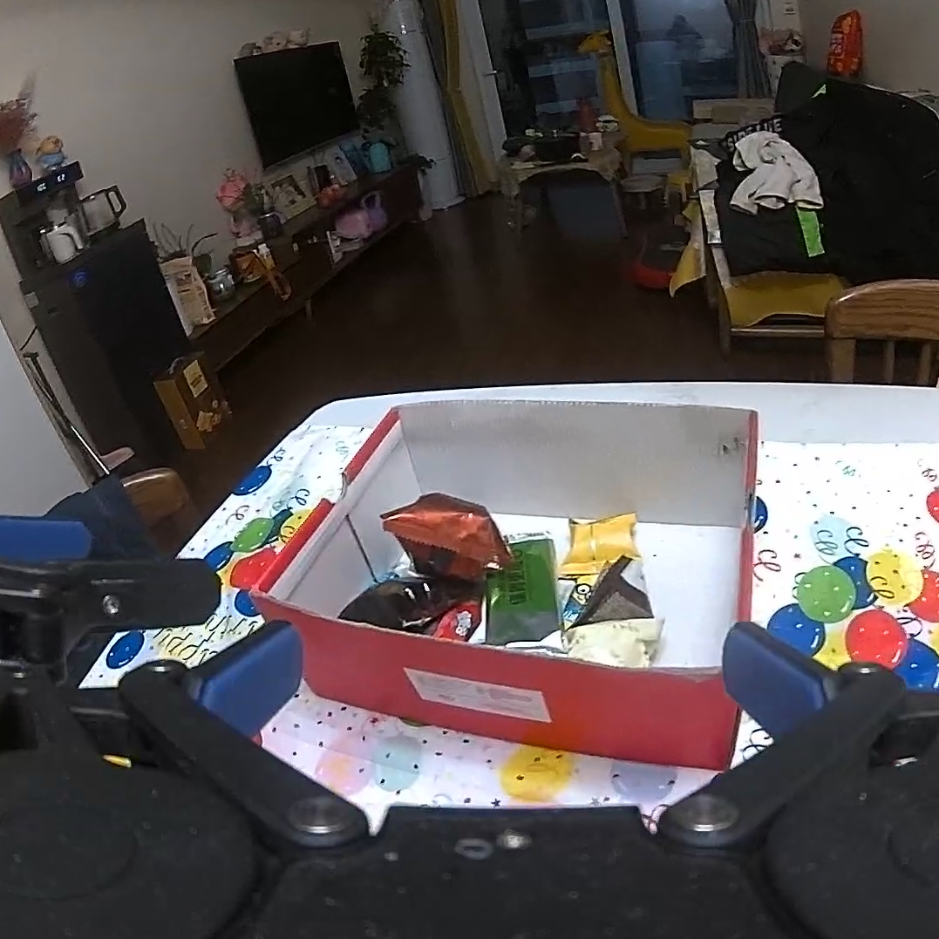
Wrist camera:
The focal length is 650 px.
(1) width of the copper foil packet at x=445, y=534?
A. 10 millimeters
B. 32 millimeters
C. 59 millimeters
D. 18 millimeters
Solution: C
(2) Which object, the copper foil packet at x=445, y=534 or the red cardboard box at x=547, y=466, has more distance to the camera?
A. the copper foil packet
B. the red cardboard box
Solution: B
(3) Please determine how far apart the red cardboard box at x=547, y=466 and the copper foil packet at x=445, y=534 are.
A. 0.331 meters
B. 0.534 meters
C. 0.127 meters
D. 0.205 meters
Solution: C
